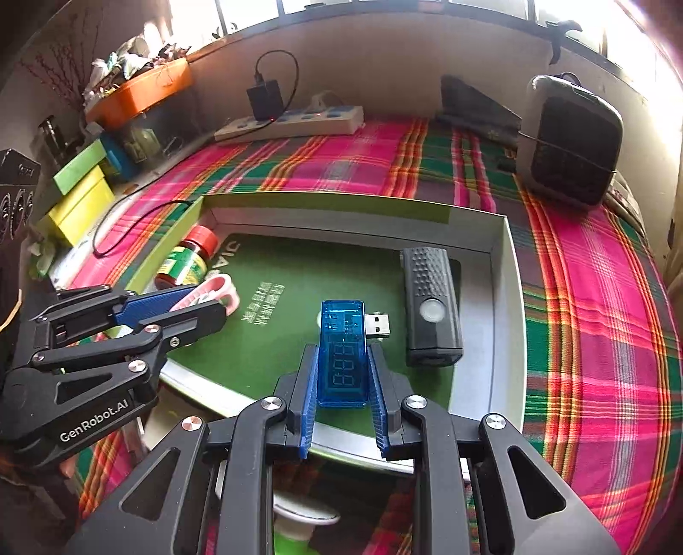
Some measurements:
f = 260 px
Input: what is distance between the spot at 494,399 and the spot at 416,188
Use cm. Number only.
Output: 18.7
Input: Along the optical axis, what's the offset from the spot at 276,249 to the spot at 416,188? Use cm. Number only.
Output: 3.0
Input: Find the depth of the spot at 494,399. Use cm. Number only.
Output: 10.7
Input: Along the viewing direction, how far away is the spot at 188,356? Use cm. Number only.
Output: 14.6
Input: Say the depth of the spot at 552,360. Use cm. Number only.
Output: 11.6
